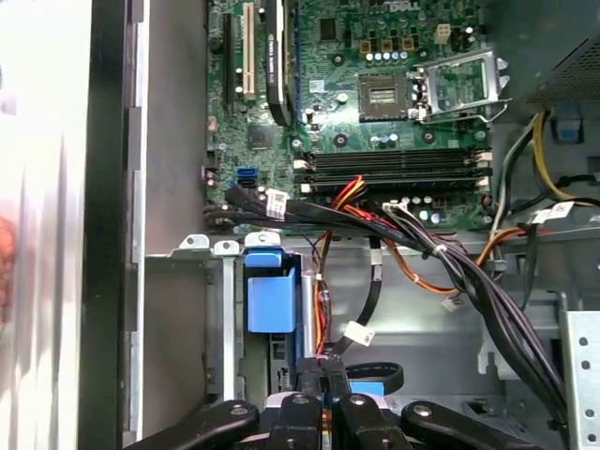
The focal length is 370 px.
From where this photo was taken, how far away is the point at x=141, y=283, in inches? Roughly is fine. 7 in.
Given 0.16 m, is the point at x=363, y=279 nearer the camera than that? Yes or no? No.
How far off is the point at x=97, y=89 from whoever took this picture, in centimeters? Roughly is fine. 18 cm.
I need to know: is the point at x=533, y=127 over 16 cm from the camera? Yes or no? Yes.
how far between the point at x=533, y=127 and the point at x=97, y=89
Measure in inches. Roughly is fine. 12 in.
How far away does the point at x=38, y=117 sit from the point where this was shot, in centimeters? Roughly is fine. 37 cm.
